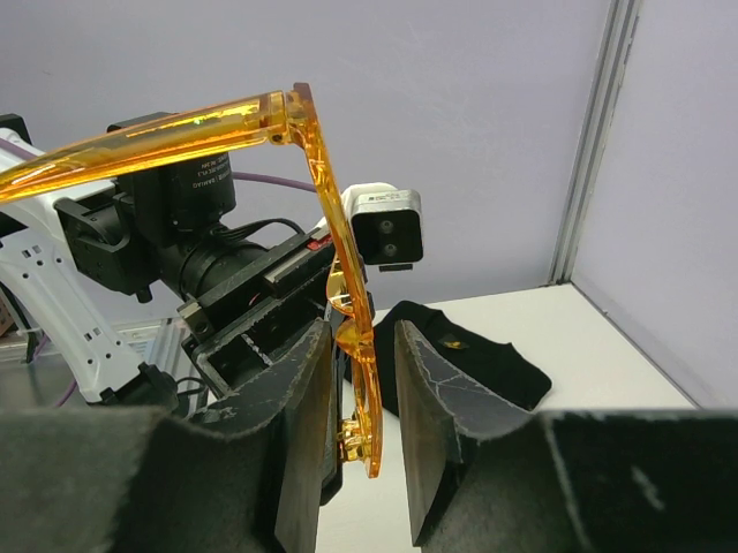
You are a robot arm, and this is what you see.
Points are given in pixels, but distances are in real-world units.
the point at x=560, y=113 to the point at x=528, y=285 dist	364 mm
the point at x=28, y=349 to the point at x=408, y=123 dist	763 mm
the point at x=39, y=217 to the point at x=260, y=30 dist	429 mm
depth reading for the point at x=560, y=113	780 mm
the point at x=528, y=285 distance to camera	981 mm
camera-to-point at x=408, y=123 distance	740 mm
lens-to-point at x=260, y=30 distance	628 mm
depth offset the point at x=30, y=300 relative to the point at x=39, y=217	117 mm
